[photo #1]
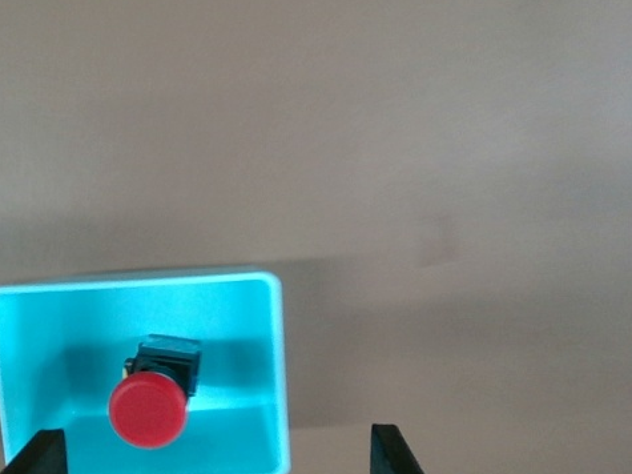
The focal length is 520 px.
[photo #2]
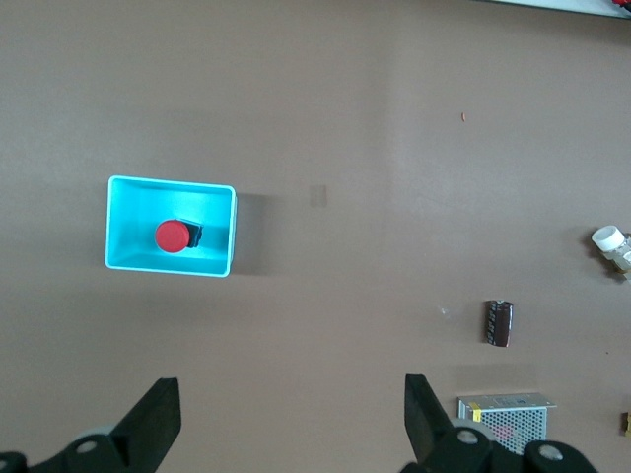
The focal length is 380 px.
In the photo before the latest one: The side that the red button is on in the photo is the left.
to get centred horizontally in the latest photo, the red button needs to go right.
